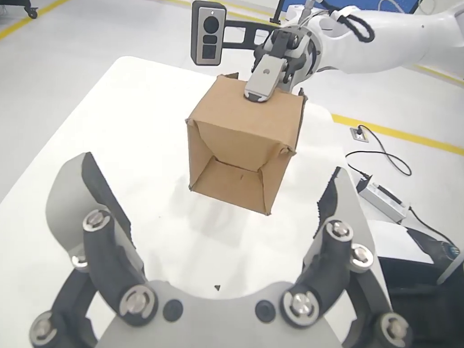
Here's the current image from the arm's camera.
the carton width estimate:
8 centimetres
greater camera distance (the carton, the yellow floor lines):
the yellow floor lines
